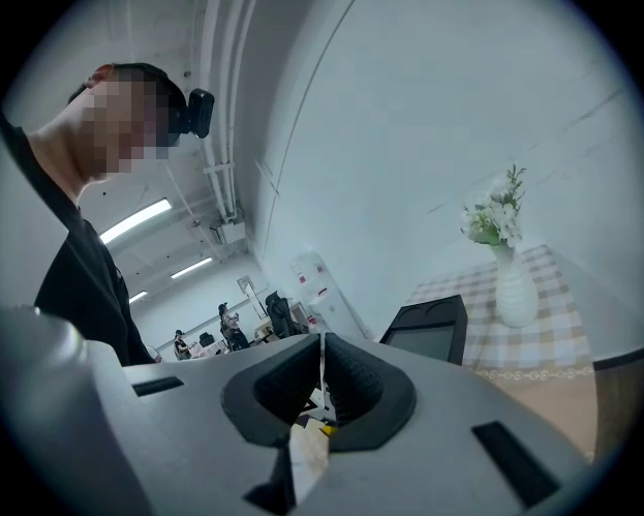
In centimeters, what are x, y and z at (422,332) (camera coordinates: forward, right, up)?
(34.1, 25.9, -19.3)

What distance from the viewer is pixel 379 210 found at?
2.708ft

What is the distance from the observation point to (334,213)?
1143mm

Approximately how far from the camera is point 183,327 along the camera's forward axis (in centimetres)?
364.6

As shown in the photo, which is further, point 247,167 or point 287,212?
point 247,167

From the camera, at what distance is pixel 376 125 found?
0.595m

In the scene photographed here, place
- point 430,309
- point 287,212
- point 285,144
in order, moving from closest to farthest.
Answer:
point 430,309 → point 285,144 → point 287,212

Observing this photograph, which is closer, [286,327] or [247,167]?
[286,327]

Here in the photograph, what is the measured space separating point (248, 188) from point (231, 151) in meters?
1.175

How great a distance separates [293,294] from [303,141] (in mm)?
2801

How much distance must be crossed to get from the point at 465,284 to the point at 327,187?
3.299ft

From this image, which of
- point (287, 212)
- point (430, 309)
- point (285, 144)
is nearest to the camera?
point (430, 309)

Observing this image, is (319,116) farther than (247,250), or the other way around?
(247,250)

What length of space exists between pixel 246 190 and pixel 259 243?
1298 millimetres

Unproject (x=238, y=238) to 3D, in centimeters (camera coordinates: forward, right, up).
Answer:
(364.7, -211.0, 49.5)

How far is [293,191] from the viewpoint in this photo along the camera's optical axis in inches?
57.85

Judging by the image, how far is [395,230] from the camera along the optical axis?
2.622ft

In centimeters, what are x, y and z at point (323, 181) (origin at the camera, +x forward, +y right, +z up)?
(107.8, 0.7, 56.2)

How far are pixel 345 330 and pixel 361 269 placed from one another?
2.286 ft

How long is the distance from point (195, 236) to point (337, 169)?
4094mm

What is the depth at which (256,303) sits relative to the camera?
3838mm

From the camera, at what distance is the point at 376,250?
97.2 centimetres

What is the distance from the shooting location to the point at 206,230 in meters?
3.110
